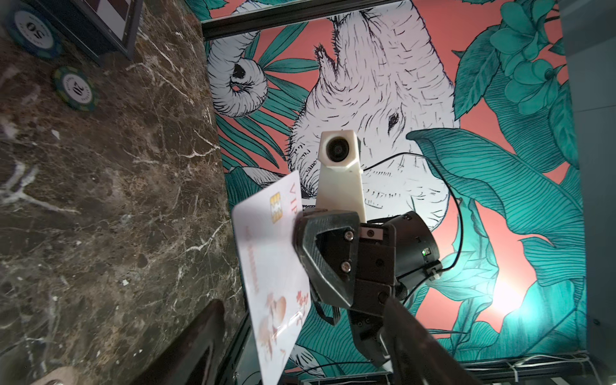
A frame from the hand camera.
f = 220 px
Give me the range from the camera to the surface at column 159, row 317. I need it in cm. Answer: It's about 28.9 cm away.
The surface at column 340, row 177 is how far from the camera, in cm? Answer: It's roughly 20.4 cm from the lens.
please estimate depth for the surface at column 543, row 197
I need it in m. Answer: Its depth is about 0.589 m.
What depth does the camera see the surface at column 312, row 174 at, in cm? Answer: Around 62.8 cm.
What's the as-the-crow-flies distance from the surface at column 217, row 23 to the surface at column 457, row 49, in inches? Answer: Estimated: 26.2 in.
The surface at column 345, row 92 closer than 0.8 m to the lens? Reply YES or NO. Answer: YES.
